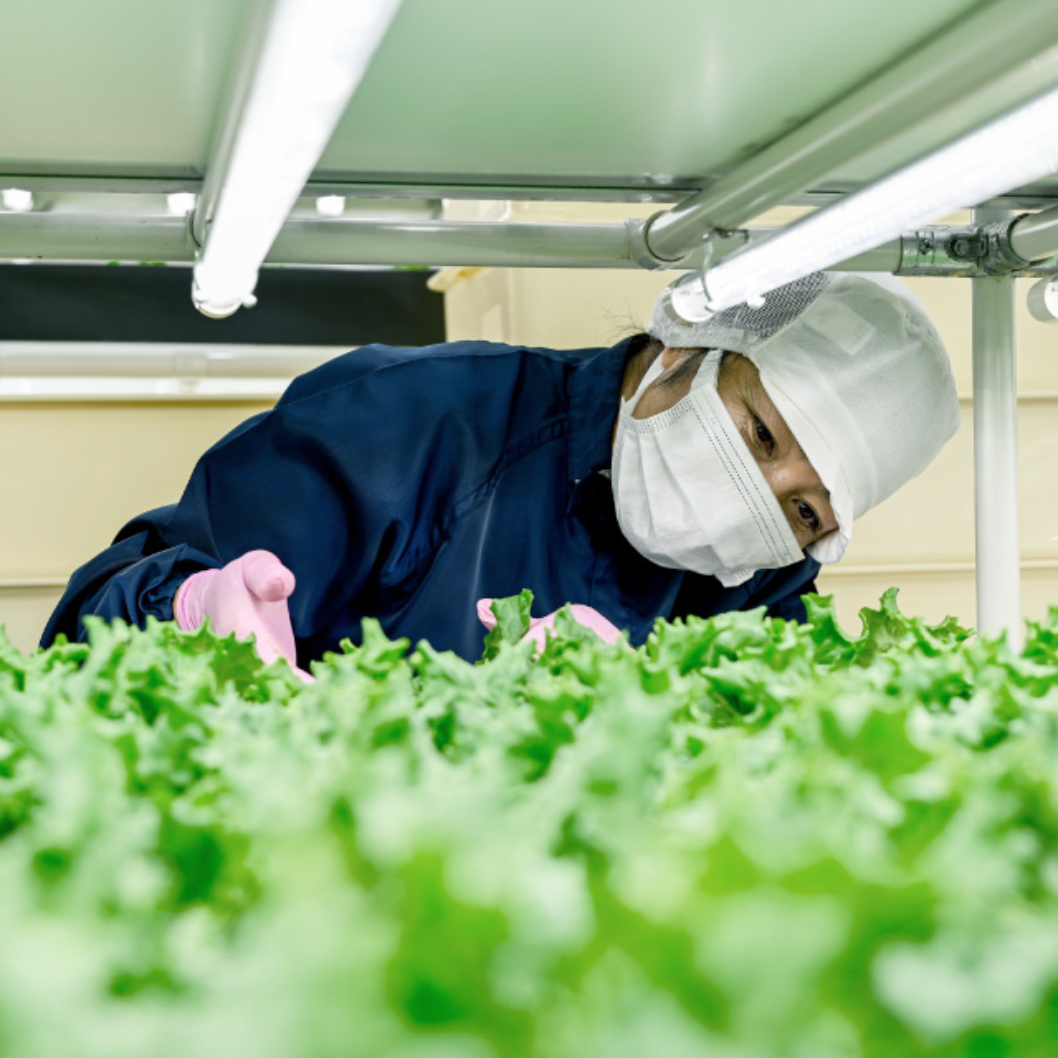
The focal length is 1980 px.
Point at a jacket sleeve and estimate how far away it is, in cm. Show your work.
Position in the image: (305, 495)
Edges: (43, 640), (486, 386)
Size in the image = √((486 − 43)² + (640 − 386)²) = 511 px
Real size ≈ 36.0 cm
Distance = focal length × real size ÷ size in the image = 1980 × 36.0 ÷ 511 = 139.5 cm
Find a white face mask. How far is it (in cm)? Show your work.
Position in the image: (696, 486)
Edges: (638, 384), (748, 577)
Size in the image = √((748 − 638)² + (577 − 384)²) = 222 px
Real size ≈ 15.2 cm
Distance = focal length × real size ÷ size in the image = 1980 × 15.2 ÷ 222 = 135.6 cm
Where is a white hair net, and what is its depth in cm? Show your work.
Position in the image: (843, 382)
Edges: (668, 290), (926, 465)
Size in the image = √((926 − 668)² + (465 − 290)²) = 312 px
Real size ≈ 21.6 cm
Distance = focal length × real size ÷ size in the image = 1980 × 21.6 ÷ 312 = 137.1 cm
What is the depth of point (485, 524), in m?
1.430
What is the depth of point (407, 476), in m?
1.407
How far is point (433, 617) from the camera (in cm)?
140.2
